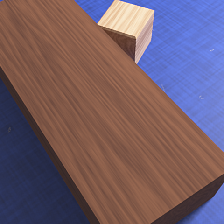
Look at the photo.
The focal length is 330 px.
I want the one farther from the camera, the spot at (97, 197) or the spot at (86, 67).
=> The spot at (86, 67).
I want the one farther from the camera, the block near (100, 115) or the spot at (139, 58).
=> The spot at (139, 58).
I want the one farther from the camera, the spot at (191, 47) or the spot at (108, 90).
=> The spot at (191, 47).
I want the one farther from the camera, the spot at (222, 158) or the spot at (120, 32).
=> The spot at (120, 32).
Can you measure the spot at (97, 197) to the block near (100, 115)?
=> 0.042 m.
